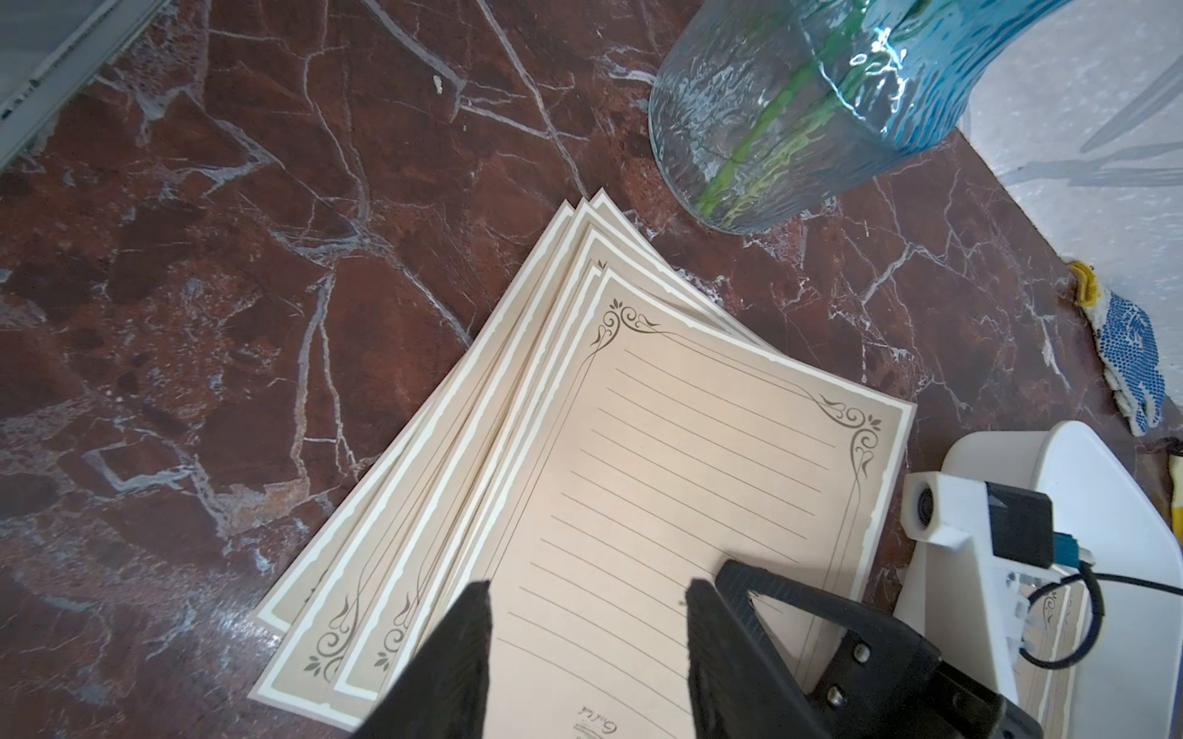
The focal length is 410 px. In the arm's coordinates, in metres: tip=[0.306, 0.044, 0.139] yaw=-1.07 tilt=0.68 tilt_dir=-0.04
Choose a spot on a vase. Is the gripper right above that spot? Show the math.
Vase: pixel (803, 93)
Spot straight below the gripper: (495, 497)
Gap right in the image: about 0.107 m
Gap up in the image: about 0.164 m
Image right, in the arm's axes = (cos(yaw), sin(yaw)) = (cos(-1.07), sin(-1.07)) = (0.480, -0.877)
Image up, in the arm's axes = (-sin(yaw), cos(yaw)) = (0.877, 0.480)
Move = gap right * image right + gap up * image up = 0.107 * (0.480, -0.877) + 0.164 * (0.877, 0.480) = (0.195, -0.015) m
New position = tip + move = (0.306, 0.044) + (0.195, -0.015) = (0.501, 0.029) m
Distance to move = sqrt(0.195^2 + (-0.015)^2) = 0.196 m
Lined up (within 0.02 m)? 0.196 >= 0.02, so no
